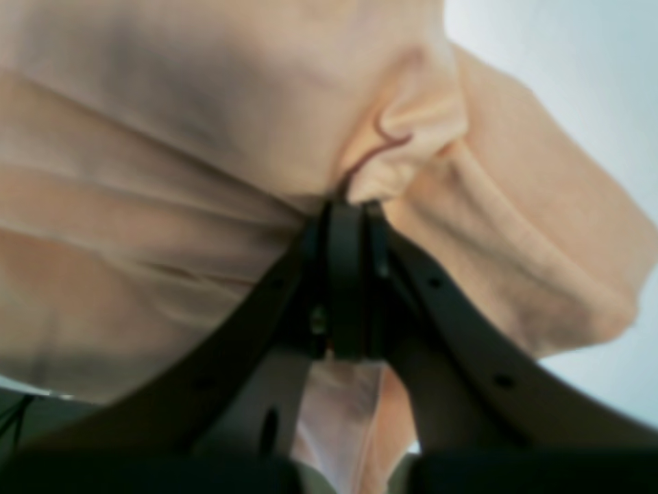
- Determine whether the spot at pixel x=429, y=307 or the spot at pixel x=299, y=258 is closer to the camera. Answer in JSON.
- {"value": "spot at pixel x=429, y=307"}
- depth check: the spot at pixel x=269, y=289 beyond the spot at pixel x=138, y=443? Answer in JSON.
- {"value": true}
- Looking at this photo, what's the depth of the spot at pixel x=165, y=422 in mm? Answer in JSON.
- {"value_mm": 51}
- Which has the larger depth value, the spot at pixel x=445, y=335 or the spot at pixel x=354, y=272? Answer in JSON.
- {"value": "spot at pixel x=354, y=272"}
- How much is the distance from the spot at pixel x=354, y=272 to the spot at pixel x=269, y=289 in mm? Answer in JSON.
- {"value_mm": 20}
